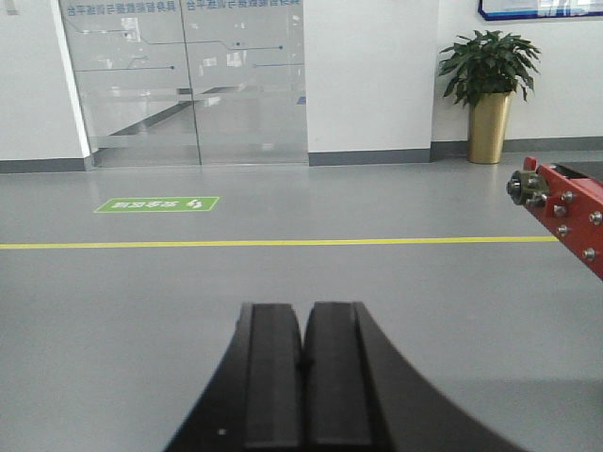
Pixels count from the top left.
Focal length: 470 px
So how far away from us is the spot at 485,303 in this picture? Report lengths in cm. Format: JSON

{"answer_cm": 175.0}

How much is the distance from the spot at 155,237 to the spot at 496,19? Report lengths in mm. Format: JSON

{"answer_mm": 2815}

